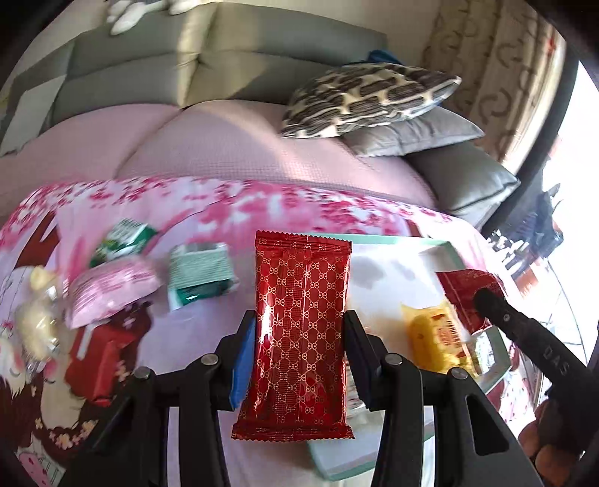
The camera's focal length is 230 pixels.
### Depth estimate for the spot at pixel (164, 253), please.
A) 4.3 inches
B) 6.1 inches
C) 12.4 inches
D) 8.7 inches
D

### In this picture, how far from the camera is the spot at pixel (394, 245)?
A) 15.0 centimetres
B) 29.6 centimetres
B

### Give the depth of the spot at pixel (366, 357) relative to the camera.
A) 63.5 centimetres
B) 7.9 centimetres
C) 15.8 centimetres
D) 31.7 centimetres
B

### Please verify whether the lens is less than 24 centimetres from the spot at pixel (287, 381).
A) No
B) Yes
B

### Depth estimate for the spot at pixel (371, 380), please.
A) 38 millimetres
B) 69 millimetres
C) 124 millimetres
B

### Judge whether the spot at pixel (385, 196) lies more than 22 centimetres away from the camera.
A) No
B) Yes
B

